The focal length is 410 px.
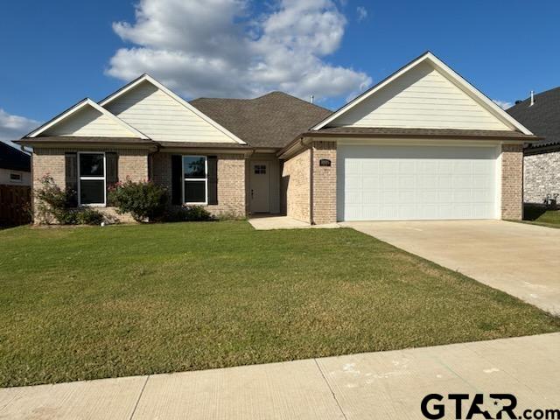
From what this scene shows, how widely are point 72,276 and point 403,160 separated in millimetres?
11515

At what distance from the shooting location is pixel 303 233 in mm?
11570

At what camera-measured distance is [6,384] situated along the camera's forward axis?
3176 millimetres

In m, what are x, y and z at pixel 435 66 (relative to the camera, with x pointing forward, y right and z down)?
(15.14, 5.70, -5.25)

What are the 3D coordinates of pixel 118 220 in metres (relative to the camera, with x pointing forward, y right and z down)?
(15.38, -6.02, 0.41)

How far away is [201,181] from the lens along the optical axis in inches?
654

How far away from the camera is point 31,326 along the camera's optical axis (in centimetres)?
429

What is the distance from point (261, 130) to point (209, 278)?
593 inches

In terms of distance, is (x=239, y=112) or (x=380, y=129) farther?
(x=239, y=112)

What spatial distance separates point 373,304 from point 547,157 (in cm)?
1936

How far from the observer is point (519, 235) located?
35.9 feet

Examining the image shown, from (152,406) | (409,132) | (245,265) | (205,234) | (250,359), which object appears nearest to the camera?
(152,406)

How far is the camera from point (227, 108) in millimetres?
22719

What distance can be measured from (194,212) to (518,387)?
1420cm

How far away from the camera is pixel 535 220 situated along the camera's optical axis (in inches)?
623

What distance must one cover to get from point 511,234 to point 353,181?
16.9ft

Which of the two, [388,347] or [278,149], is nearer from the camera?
[388,347]

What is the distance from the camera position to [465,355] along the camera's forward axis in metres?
3.64

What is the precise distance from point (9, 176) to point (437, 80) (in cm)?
2308

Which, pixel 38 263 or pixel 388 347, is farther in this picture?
pixel 38 263

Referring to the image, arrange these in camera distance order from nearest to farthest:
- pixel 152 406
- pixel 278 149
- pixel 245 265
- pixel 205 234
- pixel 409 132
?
1. pixel 152 406
2. pixel 245 265
3. pixel 205 234
4. pixel 409 132
5. pixel 278 149

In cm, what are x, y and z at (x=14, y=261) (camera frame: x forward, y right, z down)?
(797, -513, 99)

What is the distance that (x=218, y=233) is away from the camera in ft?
39.3
